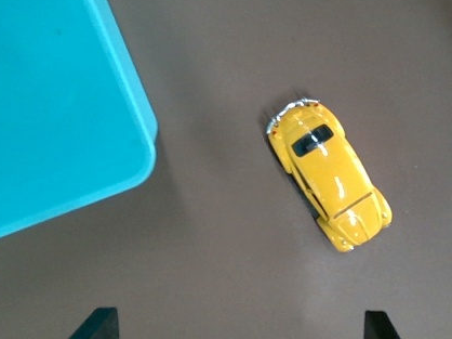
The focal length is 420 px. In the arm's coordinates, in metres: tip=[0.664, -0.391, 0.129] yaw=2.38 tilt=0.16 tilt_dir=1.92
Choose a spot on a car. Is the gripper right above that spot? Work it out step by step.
Car: pixel (330, 173)
Where the gripper would land: (229, 220)
Error right in the picture ≈ 0.062 m
Error up in the picture ≈ 0.037 m
Picture right, in the arm's axes = (cos(yaw), sin(yaw)) = (cos(2.38), sin(2.38)) = (-0.724, 0.690)
Picture up, in the arm's axes = (-sin(yaw), cos(yaw)) = (-0.690, -0.724)
Move = error right * picture right + error up * picture up = 0.062 * (-0.724, 0.690) + 0.037 * (-0.690, -0.724) = (-0.070, 0.016) m
New position = tip + move = (0.664, -0.391) + (-0.070, 0.016) = (0.594, -0.375) m
Distance to move = sqrt((-0.070)^2 + 0.016^2) = 0.072 m
Lined up (within 0.02 m)? 0.072 >= 0.02, so no
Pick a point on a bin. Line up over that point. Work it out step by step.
Bin: pixel (87, 122)
Where the gripper would land: (229, 220)
Error right in the picture ≈ -0.087 m
Error up in the picture ≈ 0.070 m
Picture right, in the arm's axes = (cos(yaw), sin(yaw)) = (cos(2.38), sin(2.38)) = (-0.724, 0.690)
Picture up, in the arm's axes = (-sin(yaw), cos(yaw)) = (-0.690, -0.724)
Move = error right * picture right + error up * picture up = -0.087 * (-0.724, 0.690) + 0.070 * (-0.690, -0.724) = (0.015, -0.111) m
New position = tip + move = (0.664, -0.391) + (0.015, -0.111) = (0.679, -0.502) m
Distance to move = sqrt(0.015^2 + (-0.111)^2) = 0.112 m
Lined up before moving (within 0.02 m)? 0.112 >= 0.02, so no
